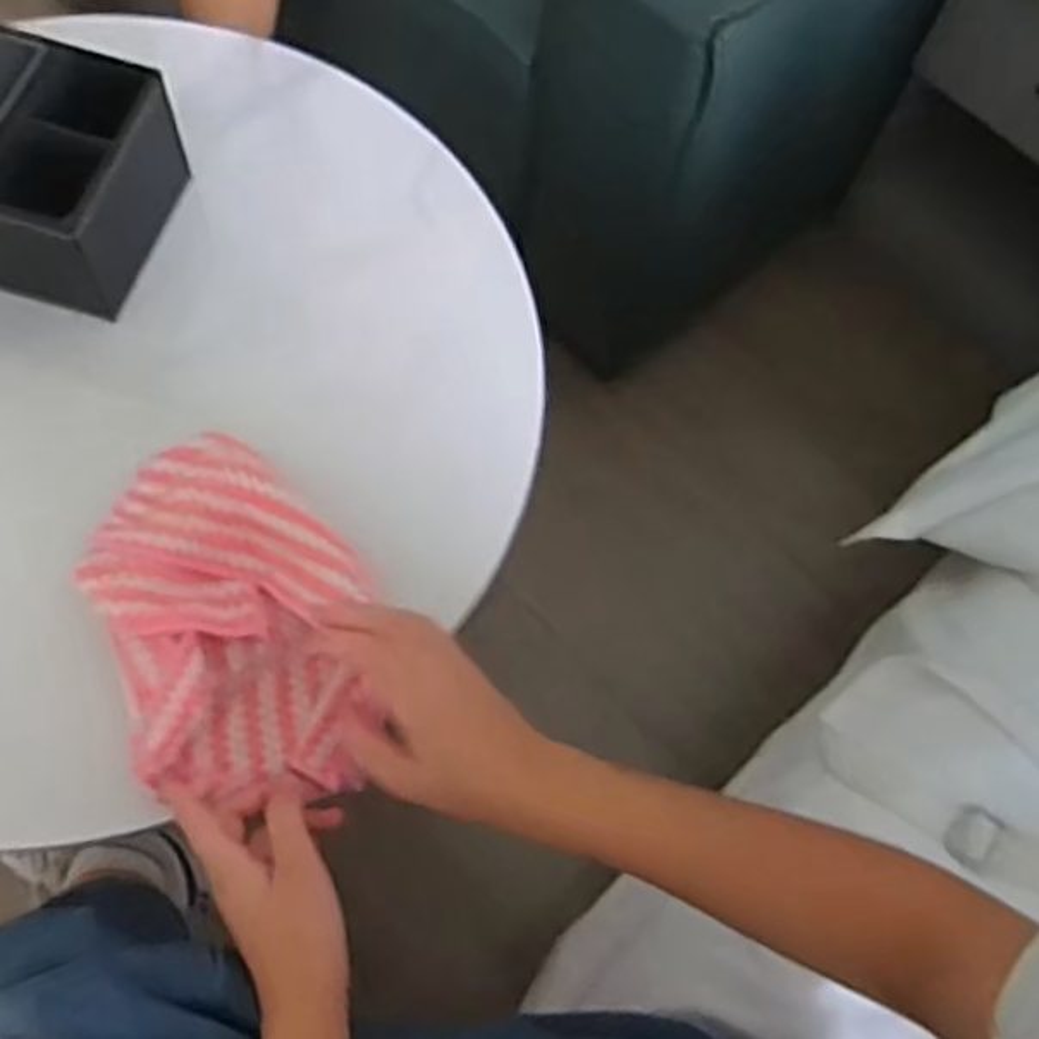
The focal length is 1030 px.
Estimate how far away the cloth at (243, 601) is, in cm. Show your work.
Opposite edges: (223, 436), (226, 811)
Physical span ≈ 20.4 cm
Span in the image = √((226 − 223)² + (811 − 436)²) = 375 px
Distance from the camera = focal length × physical span / span in the image = 1030 × 20.4 / 375 = 56.0 cm
